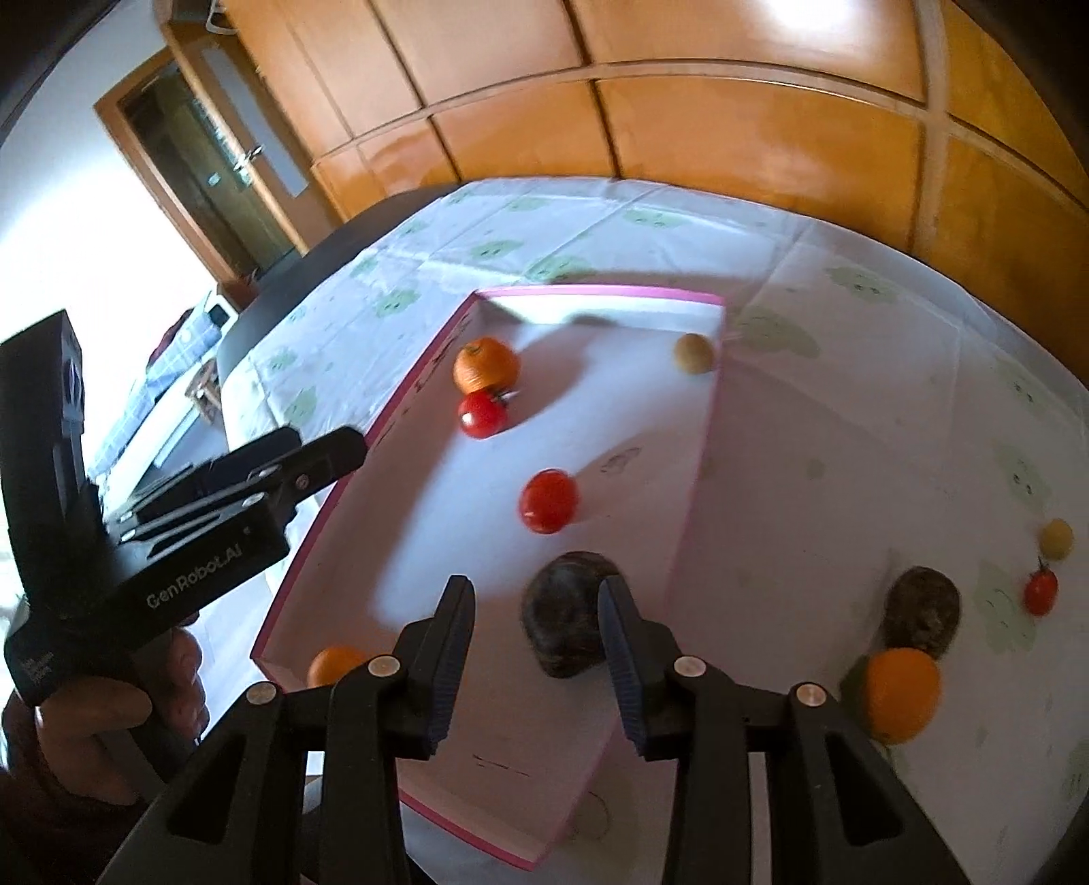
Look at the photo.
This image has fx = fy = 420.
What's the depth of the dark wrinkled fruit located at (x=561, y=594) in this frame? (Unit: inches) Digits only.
6.0
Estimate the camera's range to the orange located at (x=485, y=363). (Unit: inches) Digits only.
9.3
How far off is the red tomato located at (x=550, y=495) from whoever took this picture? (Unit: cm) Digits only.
18.7
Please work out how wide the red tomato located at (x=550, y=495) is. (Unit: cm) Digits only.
2.5
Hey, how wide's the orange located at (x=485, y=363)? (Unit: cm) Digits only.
4.0
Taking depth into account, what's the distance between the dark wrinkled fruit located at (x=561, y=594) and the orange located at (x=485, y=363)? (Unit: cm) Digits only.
14.2
